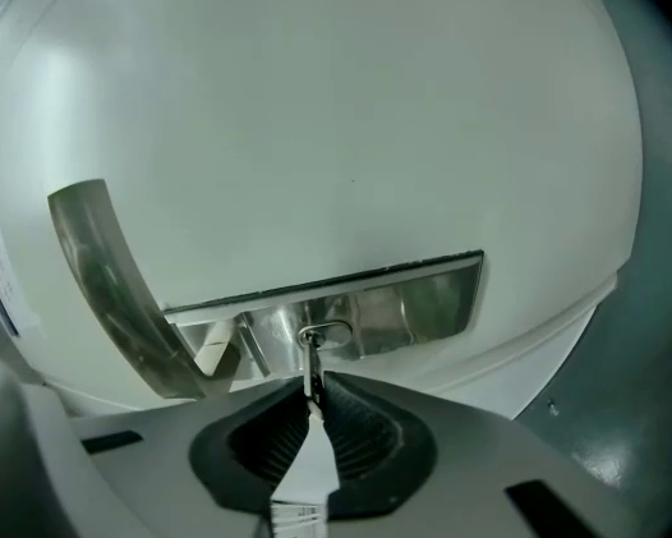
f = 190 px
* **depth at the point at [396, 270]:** 13.2 centimeters.
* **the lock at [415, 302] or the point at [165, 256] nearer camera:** The point at [165, 256].
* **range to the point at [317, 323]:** 13.4 centimeters.
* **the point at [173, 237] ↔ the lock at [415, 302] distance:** 17.4 centimeters.
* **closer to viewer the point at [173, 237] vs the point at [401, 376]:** The point at [173, 237].
